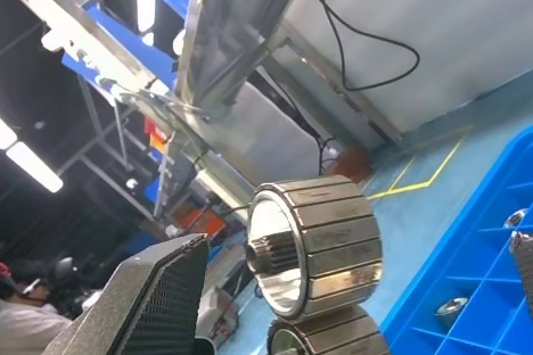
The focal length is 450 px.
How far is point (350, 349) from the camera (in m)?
0.12
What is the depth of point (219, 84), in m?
0.98
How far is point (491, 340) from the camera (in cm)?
34.0
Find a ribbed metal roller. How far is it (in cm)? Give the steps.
Pixel: (312, 248)
Opposite edges: (305, 181), (321, 312)
Apparent size = √((321 - 305)² + (312 - 181)²) = 132 px
Physical size ≈ 3.4 cm
Distance = focal length · physical size / apparent size = 450 · 3.4 / 132 = 11.6 cm
